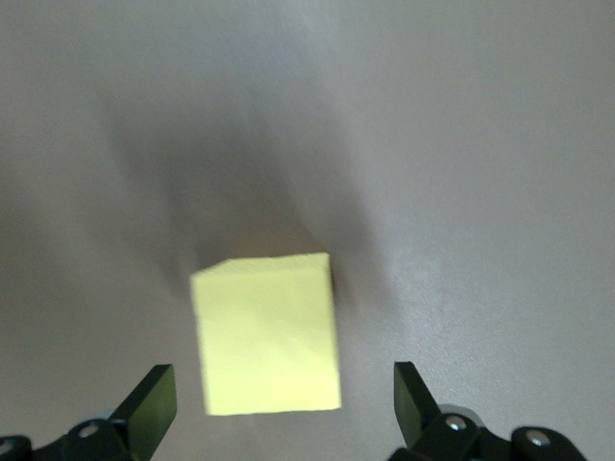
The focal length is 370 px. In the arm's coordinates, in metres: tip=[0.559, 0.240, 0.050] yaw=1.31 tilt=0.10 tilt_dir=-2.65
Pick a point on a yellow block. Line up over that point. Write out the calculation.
Yellow block: at (263, 309)
Going straight down, the gripper lands at: (285, 367)
Offset right in the picture: about -0.008 m
Offset up in the picture: about 0.027 m
Picture right, in the arm's axes = (cos(yaw), sin(yaw)) = (cos(1.31), sin(1.31)) = (0.258, 0.966)
Picture up, in the arm's axes = (-sin(yaw), cos(yaw)) = (-0.966, 0.258)
Move = offset right * picture right + offset up * picture up = -0.008 * (0.258, 0.966) + 0.027 * (-0.966, 0.258) = (-0.028, -0.001) m
Goal = tip + move = (0.559, 0.240) + (-0.028, -0.001) = (0.531, 0.239) m
Length of the move = sqrt((-0.028)^2 + (-0.001)^2) = 0.028 m
Lined up before the move (within 0.02 m)? 0.028 >= 0.02, so no
